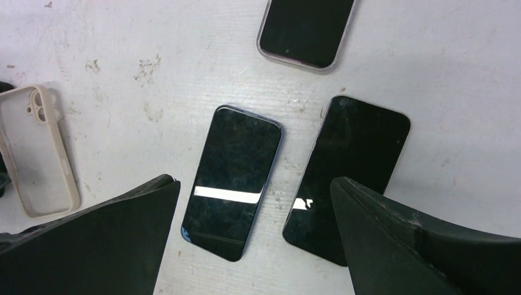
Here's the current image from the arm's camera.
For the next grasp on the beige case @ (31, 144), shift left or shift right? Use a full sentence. Relative to the gripper, the beige case is on the left.
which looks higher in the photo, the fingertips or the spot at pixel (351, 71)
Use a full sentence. The spot at pixel (351, 71) is higher in the photo.
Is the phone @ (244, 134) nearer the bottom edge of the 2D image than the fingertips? No.
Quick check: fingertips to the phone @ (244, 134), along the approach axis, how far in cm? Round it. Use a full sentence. The fingertips would come level with the phone @ (244, 134) after a forward move of 9 centimeters.
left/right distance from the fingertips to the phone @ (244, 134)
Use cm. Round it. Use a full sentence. The left/right displacement of the phone @ (244, 134) relative to the tool tip is 1 centimeter to the left.
